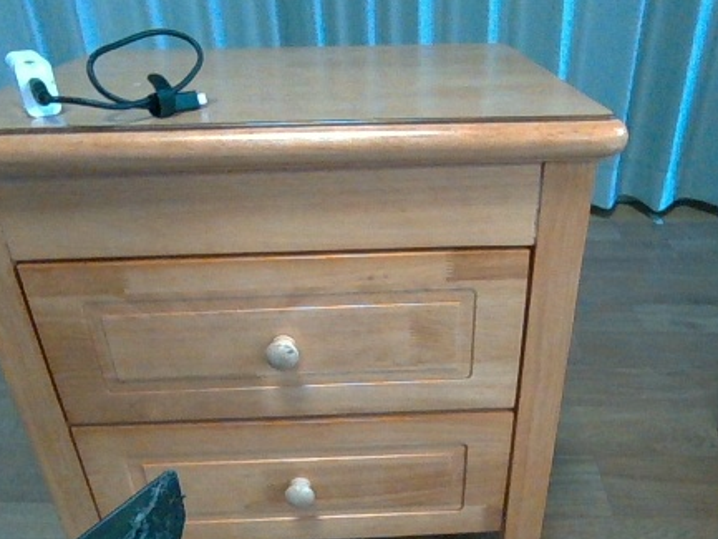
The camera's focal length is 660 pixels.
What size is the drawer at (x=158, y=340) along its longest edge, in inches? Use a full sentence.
Taking its longest dimension, the drawer at (x=158, y=340) measures about 14.5 inches.
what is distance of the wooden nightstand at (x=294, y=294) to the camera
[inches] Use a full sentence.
The camera is separated from the wooden nightstand at (x=294, y=294) by 19.3 inches.
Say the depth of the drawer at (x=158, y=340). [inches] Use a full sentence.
The estimated depth of the drawer at (x=158, y=340) from the camera is 19.9 inches.
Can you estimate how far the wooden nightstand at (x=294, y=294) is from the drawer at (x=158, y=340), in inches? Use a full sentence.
Measured point to point, the drawer at (x=158, y=340) and the wooden nightstand at (x=294, y=294) are 4.5 inches apart.
